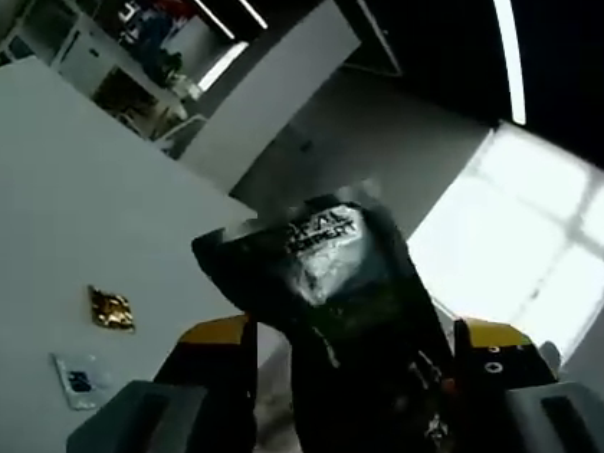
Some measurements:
- Tell me the distance from the viewpoint to the spot at pixel (x=232, y=184). Give it in centimeters.
- It's about 323 cm away.
- distance the spot at pixel (x=286, y=30) and the gold sachet located at (x=110, y=308)
Give it in centimeters.
- Close to 300 cm.
- please estimate depth for the gold sachet located at (x=110, y=308)
Give it in centimeters.
- Close to 34 cm.
- What distance is there between the spot at pixel (x=365, y=13) and the spot at pixel (x=492, y=216)? Give it in centimeters.
- 235 cm or so.
